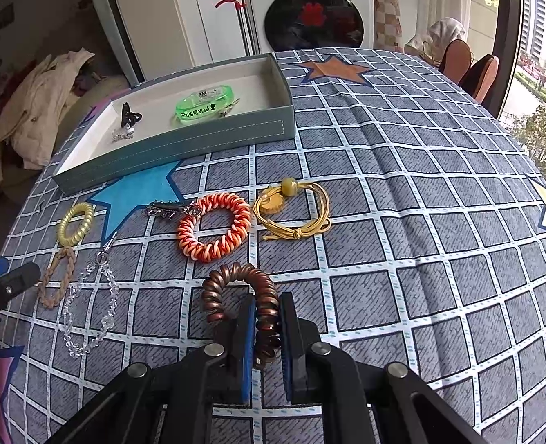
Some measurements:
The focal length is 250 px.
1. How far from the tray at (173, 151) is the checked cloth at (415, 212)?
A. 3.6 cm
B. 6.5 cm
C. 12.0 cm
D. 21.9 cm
D
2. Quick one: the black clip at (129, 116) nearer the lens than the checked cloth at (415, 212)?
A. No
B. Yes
A
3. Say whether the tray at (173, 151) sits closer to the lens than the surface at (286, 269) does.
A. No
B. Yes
A
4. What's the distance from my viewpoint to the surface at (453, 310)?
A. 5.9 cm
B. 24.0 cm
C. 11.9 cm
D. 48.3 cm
C
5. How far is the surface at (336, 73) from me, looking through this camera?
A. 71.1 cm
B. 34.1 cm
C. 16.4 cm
B
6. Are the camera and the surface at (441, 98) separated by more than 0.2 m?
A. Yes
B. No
A
